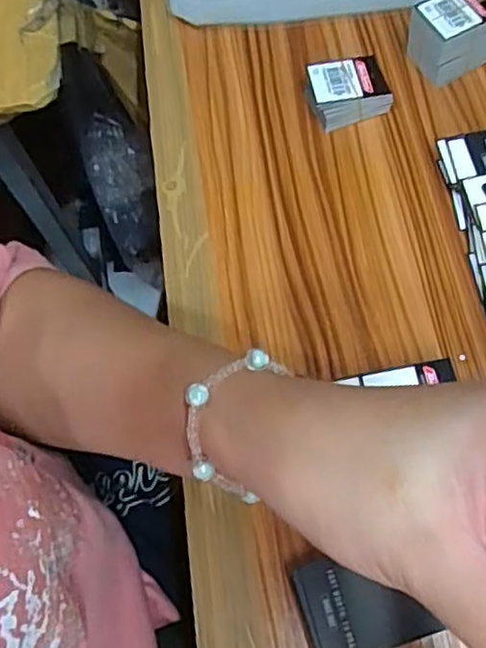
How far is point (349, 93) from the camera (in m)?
0.462
